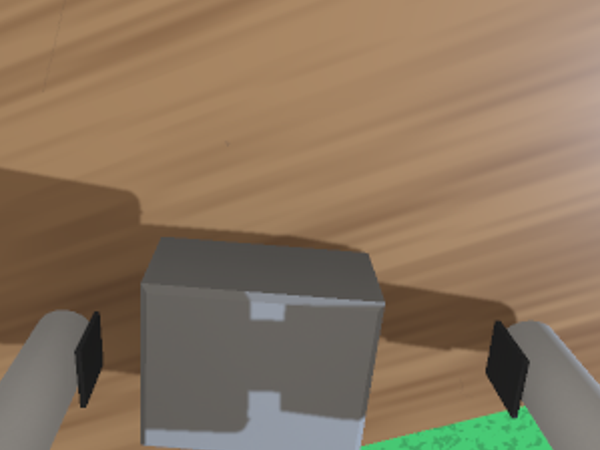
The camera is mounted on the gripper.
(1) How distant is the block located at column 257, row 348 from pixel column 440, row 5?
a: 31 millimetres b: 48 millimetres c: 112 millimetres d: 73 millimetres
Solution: d
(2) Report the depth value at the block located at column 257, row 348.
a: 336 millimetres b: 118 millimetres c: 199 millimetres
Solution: b
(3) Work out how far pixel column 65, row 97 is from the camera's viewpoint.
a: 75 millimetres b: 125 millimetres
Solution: b
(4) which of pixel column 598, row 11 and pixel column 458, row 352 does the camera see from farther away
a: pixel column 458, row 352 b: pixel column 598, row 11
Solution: a
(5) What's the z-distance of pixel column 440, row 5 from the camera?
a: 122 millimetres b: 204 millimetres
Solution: a
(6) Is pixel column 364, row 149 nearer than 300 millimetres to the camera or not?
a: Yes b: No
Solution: a
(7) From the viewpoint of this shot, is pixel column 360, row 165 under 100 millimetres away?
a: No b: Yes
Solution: a
